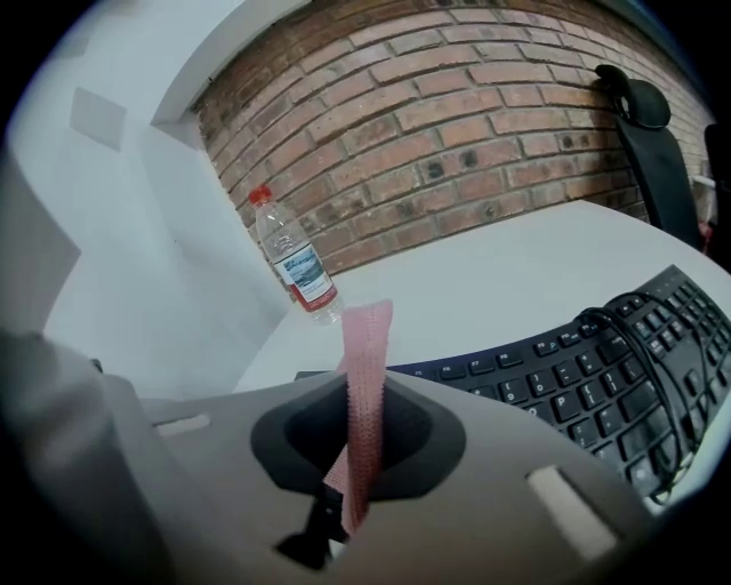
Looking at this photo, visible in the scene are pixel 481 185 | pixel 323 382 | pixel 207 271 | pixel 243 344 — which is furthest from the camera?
pixel 243 344

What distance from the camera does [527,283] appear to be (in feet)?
0.543

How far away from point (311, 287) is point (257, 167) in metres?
0.379

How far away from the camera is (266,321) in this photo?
460 millimetres

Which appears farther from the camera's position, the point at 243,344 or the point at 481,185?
the point at 243,344

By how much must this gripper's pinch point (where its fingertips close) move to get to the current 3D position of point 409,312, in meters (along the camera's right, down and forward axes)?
(0.063, -0.019, 0.118)

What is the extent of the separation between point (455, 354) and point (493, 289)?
0.103 m

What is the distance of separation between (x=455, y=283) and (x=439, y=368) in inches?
5.98

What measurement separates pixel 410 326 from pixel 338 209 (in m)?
0.314

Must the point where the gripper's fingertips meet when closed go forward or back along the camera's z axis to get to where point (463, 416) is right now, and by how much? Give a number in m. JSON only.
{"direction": "back", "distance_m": 0.057}

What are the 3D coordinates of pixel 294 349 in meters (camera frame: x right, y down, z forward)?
(-0.120, 0.102, 0.263)

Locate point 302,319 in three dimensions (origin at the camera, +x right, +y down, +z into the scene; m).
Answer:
(-0.133, 0.067, 0.339)

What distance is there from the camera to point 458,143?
26.7 centimetres

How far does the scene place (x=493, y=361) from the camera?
97 millimetres

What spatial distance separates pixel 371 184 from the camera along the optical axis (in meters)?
0.342

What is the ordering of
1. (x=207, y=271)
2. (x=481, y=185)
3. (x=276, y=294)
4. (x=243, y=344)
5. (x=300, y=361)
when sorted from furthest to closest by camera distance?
(x=276, y=294)
(x=243, y=344)
(x=207, y=271)
(x=481, y=185)
(x=300, y=361)

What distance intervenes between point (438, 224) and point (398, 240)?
0.326 ft

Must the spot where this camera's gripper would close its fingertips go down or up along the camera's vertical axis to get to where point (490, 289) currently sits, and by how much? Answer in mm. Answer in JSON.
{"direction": "up", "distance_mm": 50}

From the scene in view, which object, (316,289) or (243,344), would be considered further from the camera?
(243,344)

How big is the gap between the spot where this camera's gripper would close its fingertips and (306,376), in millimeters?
85

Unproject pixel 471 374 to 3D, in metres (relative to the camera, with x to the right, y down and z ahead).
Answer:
(0.070, 0.059, 0.099)

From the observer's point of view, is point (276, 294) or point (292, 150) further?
point (276, 294)

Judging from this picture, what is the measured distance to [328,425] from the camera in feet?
0.220

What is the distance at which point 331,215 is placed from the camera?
1.285ft

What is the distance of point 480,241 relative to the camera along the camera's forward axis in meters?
0.294

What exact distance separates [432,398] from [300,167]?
0.462 metres

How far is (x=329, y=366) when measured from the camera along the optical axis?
0.663 feet
